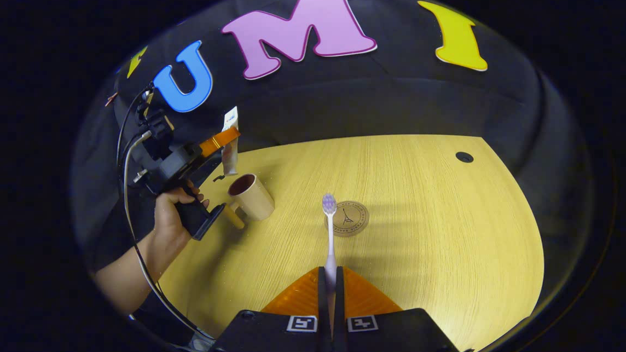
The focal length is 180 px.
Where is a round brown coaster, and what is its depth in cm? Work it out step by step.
Position in the image: (351, 218)
Edges: (332, 218), (368, 218)
Apparent span = 368 - 332 = 36 px
True span ≈ 7.2 cm
Distance from the camera = focal length * true span / apparent span = 180 * 7.2 / 36 = 36.0 cm
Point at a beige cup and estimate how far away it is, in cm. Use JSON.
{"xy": [248, 193], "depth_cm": 34.1}
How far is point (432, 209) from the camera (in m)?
0.302
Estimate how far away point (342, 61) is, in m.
0.313
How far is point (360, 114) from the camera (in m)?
0.464
